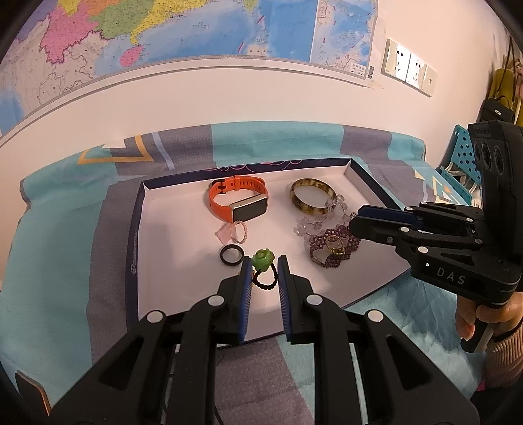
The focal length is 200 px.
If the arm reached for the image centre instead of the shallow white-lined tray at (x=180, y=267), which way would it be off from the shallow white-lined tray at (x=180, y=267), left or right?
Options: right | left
right
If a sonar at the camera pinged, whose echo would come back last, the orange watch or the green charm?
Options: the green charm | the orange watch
the orange watch
